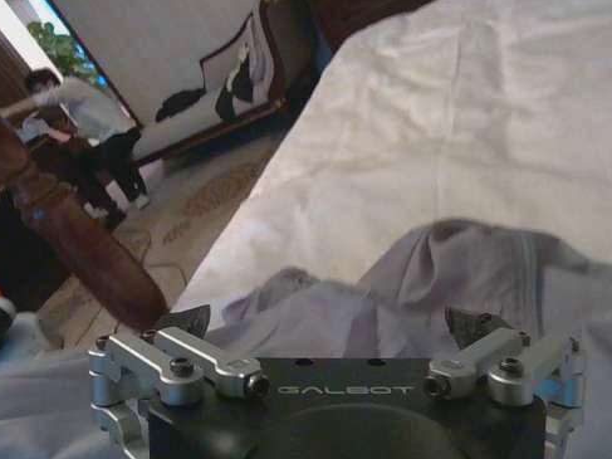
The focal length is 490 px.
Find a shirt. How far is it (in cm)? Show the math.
Position in the image: (99, 117)
Edges: (75, 122), (98, 91)
Apparent size = sqrt((98 - 75)^2 + (122 - 91)^2) = 39 px
Real size: about 28.9 cm
Depth = focal length * real size / apparent size = 490 * 28.9 / 39 = 363.1 cm
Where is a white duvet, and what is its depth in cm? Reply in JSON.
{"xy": [540, 101], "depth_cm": 67.4}
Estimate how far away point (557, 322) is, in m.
0.35
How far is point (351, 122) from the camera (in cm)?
99.1
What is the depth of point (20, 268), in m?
3.06
